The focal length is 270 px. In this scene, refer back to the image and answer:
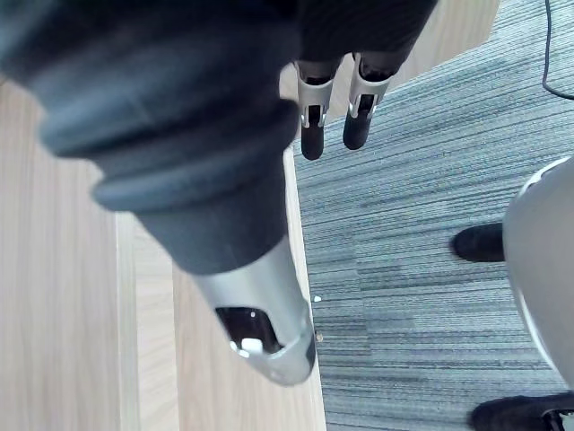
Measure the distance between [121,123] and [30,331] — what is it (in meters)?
0.329

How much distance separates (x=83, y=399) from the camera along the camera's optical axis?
220mm

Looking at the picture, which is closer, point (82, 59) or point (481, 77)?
point (82, 59)

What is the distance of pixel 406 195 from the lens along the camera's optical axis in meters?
0.555

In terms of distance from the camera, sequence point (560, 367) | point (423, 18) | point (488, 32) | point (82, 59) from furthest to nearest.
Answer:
point (488, 32)
point (560, 367)
point (423, 18)
point (82, 59)

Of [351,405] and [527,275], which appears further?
[351,405]

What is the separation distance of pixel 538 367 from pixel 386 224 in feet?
1.134

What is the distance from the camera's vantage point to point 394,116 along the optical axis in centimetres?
58.1

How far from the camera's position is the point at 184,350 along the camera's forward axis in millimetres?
655

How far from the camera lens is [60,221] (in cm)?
25.6

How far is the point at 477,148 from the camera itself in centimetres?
51.2

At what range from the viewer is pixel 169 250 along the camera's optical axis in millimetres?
65

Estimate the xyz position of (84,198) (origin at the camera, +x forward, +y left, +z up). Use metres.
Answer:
(0.243, 0.175, 0.025)

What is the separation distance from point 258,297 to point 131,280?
202mm

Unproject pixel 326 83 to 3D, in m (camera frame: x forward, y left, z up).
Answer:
(0.140, -0.024, 0.074)

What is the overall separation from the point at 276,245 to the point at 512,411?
2.030ft

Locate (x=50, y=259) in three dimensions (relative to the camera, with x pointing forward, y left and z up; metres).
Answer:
(0.258, 0.218, -0.032)

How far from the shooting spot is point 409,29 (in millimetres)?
75

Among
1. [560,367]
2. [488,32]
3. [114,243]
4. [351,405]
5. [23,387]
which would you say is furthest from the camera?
[351,405]

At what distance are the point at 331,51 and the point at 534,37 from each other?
68.6cm

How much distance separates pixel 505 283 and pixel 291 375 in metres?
0.558

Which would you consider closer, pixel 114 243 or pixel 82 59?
pixel 82 59

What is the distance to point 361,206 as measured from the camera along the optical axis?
591 mm
